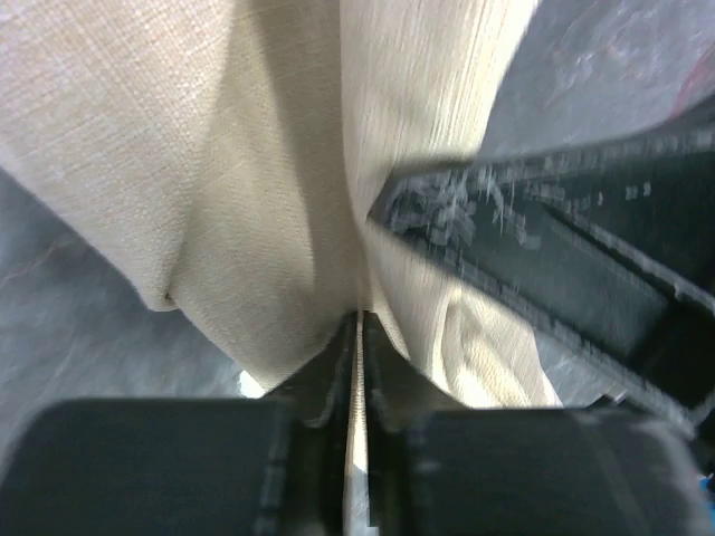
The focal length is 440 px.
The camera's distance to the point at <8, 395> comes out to 10.2 cm.
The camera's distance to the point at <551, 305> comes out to 9.8 cm.
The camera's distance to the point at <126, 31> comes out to 8.5 cm.
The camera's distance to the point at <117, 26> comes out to 8.4 cm.
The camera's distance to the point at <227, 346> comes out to 12.2 cm.
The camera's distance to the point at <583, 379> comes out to 31.3 cm.
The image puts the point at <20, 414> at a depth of 10.5 cm.
